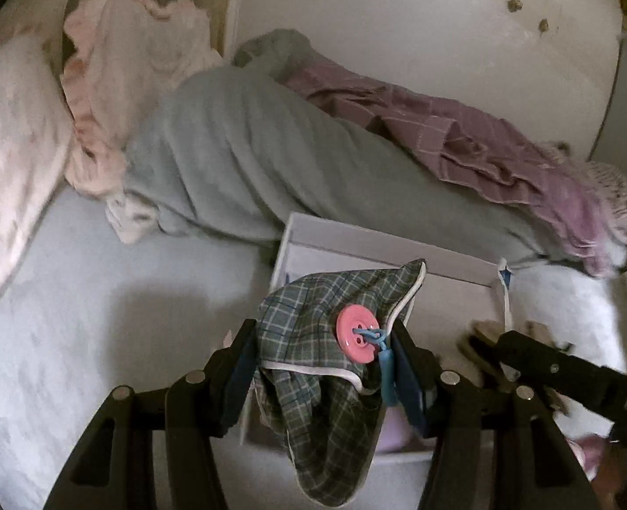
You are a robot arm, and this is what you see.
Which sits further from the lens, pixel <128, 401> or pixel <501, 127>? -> That's pixel <501, 127>.
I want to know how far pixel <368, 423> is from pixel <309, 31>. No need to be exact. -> Roughly 1117 millimeters in a straight line.
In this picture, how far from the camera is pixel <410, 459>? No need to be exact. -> Roughly 126 millimeters.
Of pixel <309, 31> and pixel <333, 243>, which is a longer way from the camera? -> It would be pixel <309, 31>.
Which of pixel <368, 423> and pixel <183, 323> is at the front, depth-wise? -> Should be pixel <368, 423>.
